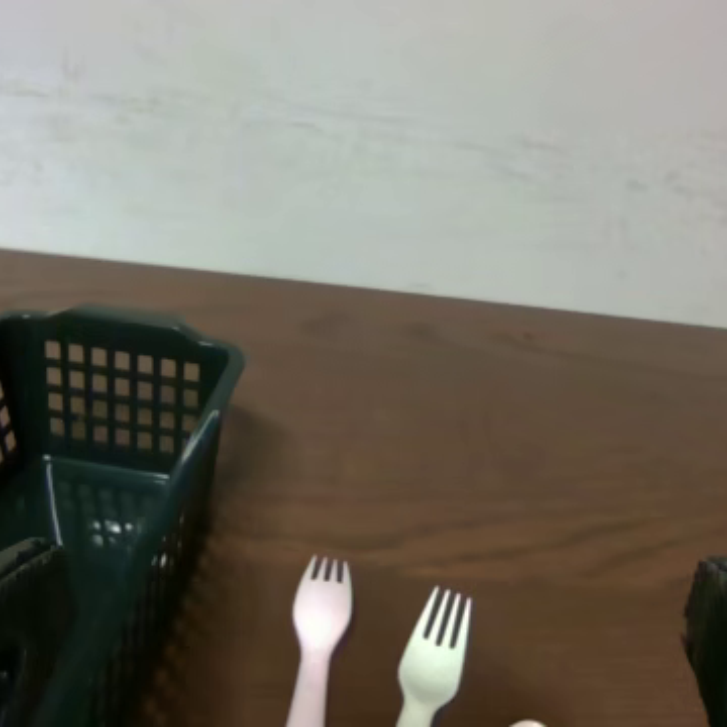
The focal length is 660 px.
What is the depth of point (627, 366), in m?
0.560
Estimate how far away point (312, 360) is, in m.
0.496
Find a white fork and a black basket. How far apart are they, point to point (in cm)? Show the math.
White fork: pixel (431, 665), depth ~ 28.0 cm
Black basket: pixel (45, 437), depth ~ 34.7 cm
Gap in the image plane ~ 21.8 cm
Depth gap = 34.7 - 28.0 = 6.7 cm
Straight-line distance = sqrt(gap in the image plane**2 + depth gap**2) = sqrt(21.8**2 + 6.7**2) = 22.8 cm
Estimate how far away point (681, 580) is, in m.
0.347
